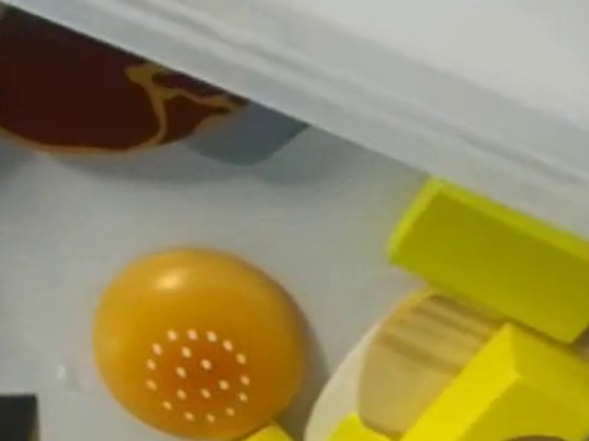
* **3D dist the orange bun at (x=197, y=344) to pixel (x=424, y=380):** 7 cm
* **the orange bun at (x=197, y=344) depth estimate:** 35 cm
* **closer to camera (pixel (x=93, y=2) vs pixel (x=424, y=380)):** pixel (x=93, y=2)
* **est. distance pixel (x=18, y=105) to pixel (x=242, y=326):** 10 cm
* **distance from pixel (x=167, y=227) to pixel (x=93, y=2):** 9 cm
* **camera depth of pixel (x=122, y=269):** 36 cm
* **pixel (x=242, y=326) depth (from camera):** 35 cm
